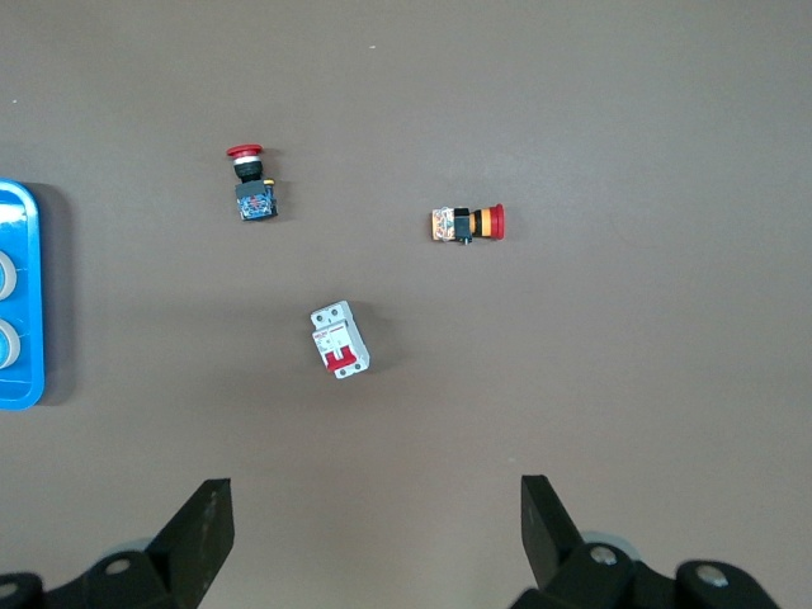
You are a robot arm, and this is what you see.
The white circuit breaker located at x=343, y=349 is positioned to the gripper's left.
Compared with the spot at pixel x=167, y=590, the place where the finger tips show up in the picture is higher.
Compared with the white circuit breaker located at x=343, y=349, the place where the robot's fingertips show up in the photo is lower.
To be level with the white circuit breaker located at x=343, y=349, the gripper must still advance 34 cm.
